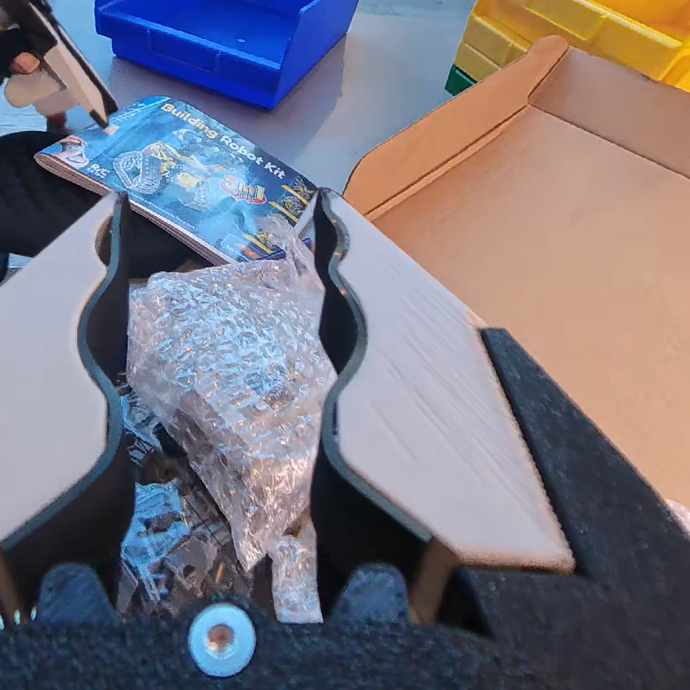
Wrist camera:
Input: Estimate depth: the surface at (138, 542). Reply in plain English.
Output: Looking through the camera, the surface at (138, 542) is about 218mm away.
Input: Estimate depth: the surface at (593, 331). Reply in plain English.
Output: Looking through the camera, the surface at (593, 331) is about 349mm away.
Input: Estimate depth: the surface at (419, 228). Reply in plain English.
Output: Looking through the camera, the surface at (419, 228) is about 376mm away.
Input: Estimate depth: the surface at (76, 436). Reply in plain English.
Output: Looking through the camera, the surface at (76, 436) is about 72mm away.
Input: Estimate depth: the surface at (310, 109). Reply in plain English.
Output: Looking through the camera, the surface at (310, 109) is about 576mm away.
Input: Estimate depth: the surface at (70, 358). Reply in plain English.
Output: Looking through the camera, the surface at (70, 358) is about 81mm away.
